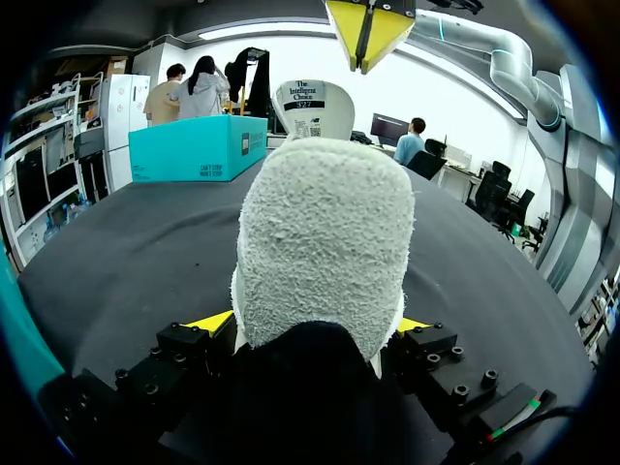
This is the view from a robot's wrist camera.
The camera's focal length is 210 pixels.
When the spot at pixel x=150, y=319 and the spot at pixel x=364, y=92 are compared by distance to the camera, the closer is the spot at pixel x=150, y=319.
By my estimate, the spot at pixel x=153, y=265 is 6.2 inches from the camera.
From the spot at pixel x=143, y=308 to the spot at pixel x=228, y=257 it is 3.8 inches.
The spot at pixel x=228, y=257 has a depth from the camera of 7.4 inches.
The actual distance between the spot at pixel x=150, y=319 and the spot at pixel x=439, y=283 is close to 10.5 inches.
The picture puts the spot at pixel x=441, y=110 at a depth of 95.2 inches.
